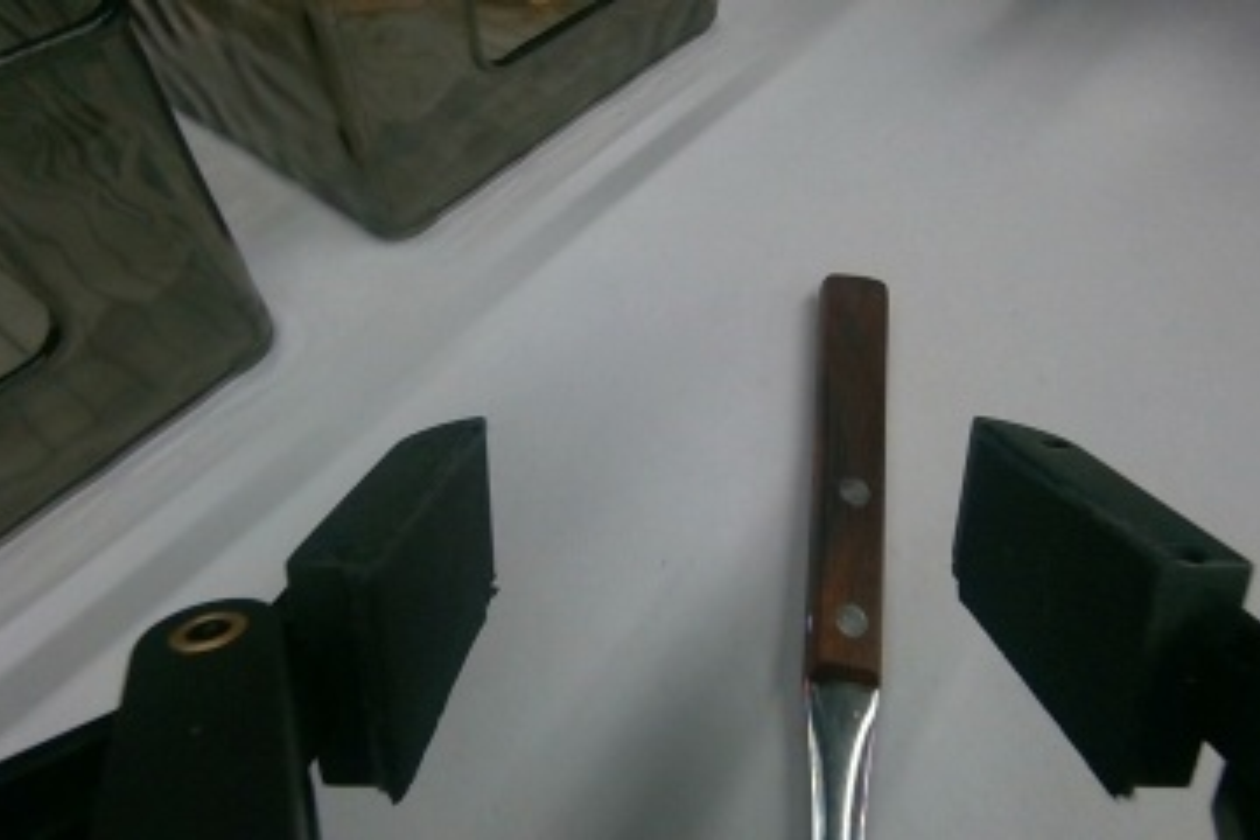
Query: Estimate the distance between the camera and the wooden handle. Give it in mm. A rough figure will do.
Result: 135 millimeters
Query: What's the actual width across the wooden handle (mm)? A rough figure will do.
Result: 13 millimeters
